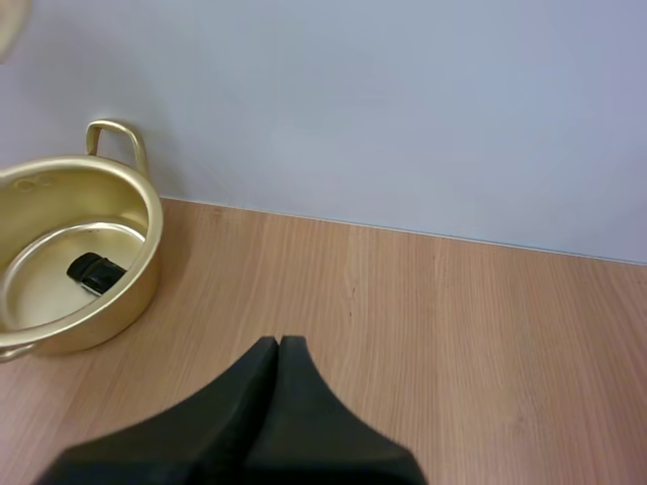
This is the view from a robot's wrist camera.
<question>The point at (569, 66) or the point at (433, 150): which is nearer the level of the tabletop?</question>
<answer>The point at (433, 150).</answer>
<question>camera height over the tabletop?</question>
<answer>Around 30 cm.</answer>
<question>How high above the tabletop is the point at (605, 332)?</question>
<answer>Around 0 cm.</answer>
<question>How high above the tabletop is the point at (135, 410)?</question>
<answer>Around 0 cm.</answer>
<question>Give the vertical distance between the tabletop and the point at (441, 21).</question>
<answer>Around 20 cm.</answer>
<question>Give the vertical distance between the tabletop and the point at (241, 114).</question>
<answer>Around 11 cm.</answer>
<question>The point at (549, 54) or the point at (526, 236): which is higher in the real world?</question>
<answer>The point at (549, 54).</answer>
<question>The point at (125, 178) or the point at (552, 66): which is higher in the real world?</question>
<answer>The point at (552, 66).</answer>
